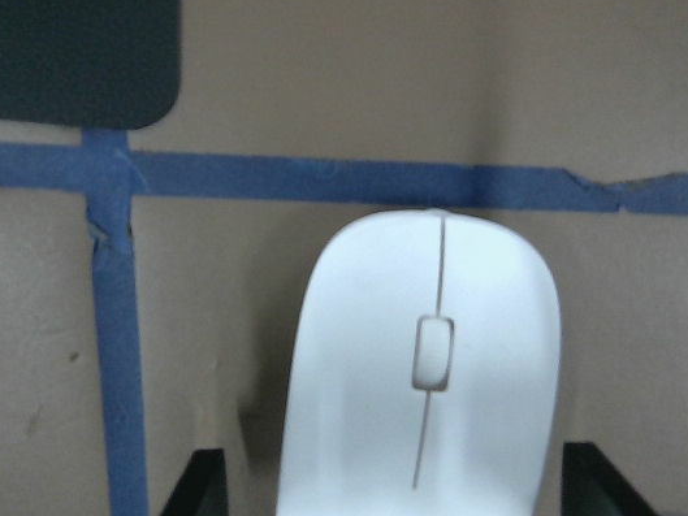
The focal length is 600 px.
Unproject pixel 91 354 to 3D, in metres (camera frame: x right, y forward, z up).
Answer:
(-0.061, 0.148, -0.023)

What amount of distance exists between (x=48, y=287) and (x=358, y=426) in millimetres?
79

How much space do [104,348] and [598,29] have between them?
134mm

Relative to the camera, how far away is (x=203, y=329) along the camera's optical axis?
0.481 feet

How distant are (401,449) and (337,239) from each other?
0.047m

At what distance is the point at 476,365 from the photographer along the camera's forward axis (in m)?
0.128

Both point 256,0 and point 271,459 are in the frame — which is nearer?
point 256,0

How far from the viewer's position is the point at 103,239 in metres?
0.139

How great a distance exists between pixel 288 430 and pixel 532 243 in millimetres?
70

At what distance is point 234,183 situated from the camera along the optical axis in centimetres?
13.6

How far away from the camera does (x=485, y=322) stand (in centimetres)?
12.7

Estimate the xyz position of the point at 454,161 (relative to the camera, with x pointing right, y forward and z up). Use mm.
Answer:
(25, 136, 22)

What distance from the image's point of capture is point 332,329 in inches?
4.98

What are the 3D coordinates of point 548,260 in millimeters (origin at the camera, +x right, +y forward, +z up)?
(48, 143, -1)

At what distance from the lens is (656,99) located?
13.2 cm

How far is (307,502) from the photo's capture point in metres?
0.134

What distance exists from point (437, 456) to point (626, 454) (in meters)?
0.062

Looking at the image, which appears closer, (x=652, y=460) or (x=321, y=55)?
(x=321, y=55)

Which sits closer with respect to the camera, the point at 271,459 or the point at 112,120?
the point at 112,120

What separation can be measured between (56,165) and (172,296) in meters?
0.039

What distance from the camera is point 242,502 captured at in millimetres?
162
